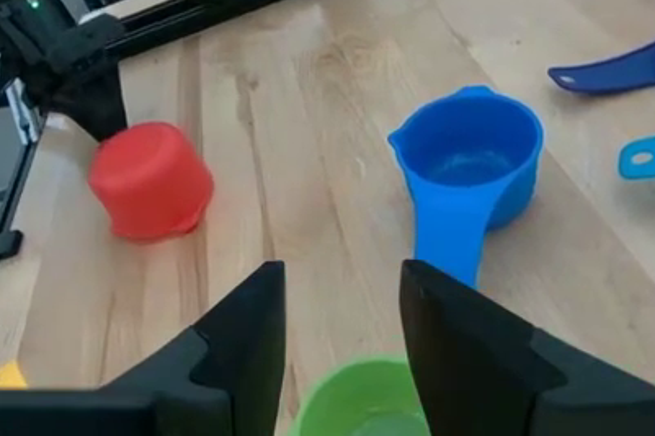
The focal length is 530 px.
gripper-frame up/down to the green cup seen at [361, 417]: Down: 0.123 meters
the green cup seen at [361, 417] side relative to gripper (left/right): Right
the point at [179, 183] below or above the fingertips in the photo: Above
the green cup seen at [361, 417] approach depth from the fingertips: 0.091 meters
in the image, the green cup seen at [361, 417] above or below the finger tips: Below
